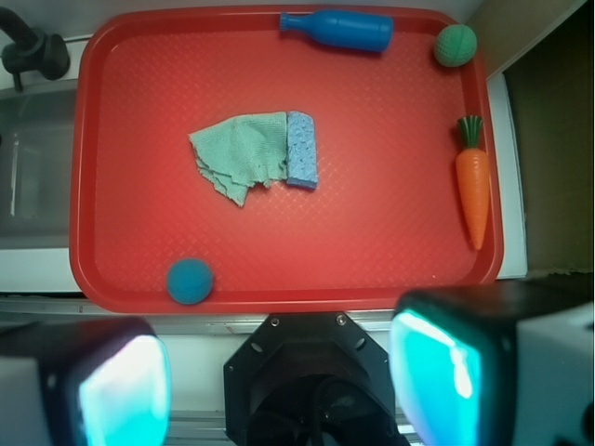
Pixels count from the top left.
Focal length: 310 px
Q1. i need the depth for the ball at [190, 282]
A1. 10.8 in.

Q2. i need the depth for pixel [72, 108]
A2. 12.4 in.

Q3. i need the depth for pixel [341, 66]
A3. 12.5 in.

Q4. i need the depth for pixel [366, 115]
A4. 12.3 in.

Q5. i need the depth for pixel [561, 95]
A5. 10.0 in.

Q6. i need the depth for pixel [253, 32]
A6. 12.6 in.

